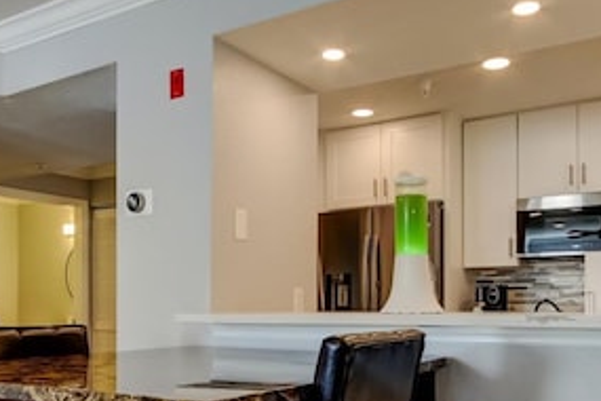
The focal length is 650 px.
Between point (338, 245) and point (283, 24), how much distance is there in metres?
2.19

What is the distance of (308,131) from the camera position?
10.0 ft

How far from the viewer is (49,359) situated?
1.66m

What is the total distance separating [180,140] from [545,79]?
2074mm

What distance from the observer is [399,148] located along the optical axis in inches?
168

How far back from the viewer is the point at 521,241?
4.05 metres

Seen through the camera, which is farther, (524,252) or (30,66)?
(524,252)

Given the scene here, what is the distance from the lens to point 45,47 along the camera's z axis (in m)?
3.08

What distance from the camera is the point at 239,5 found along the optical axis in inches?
96.7

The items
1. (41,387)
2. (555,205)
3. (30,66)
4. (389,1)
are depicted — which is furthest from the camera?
(555,205)

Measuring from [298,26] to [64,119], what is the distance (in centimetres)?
181

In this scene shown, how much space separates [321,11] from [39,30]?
4.93 feet

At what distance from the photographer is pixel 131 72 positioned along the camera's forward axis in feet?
9.02

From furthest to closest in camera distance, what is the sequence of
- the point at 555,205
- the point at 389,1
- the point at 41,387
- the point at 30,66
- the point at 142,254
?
the point at 555,205, the point at 30,66, the point at 142,254, the point at 389,1, the point at 41,387

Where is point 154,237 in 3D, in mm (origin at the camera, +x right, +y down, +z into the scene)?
(-577, 155, 2579)

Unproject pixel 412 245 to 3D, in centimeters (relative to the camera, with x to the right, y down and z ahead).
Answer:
(35, 15, 204)

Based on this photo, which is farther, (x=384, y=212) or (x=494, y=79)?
(x=384, y=212)

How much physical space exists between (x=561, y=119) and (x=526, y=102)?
10.0 inches

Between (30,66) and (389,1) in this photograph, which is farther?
(30,66)

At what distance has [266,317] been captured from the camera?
1987 millimetres

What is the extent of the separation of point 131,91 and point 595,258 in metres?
1.88

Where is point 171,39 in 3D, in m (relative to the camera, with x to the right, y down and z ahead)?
(-0.50, -0.62, 2.64)

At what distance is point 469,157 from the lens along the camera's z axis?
432 centimetres
